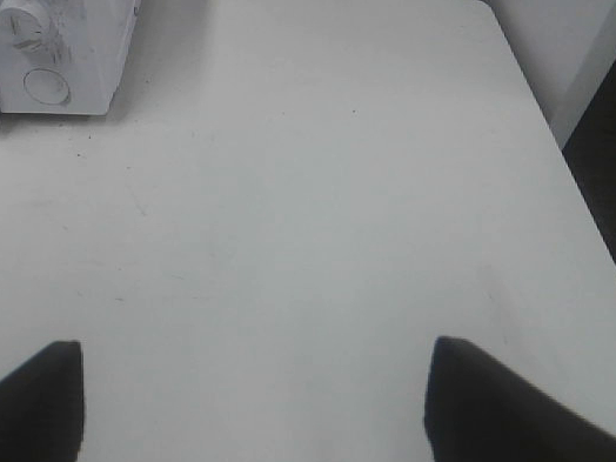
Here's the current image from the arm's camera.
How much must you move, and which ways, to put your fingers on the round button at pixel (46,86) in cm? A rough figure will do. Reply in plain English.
17 cm to the left, 1 cm up and 40 cm forward, relative to the hand.
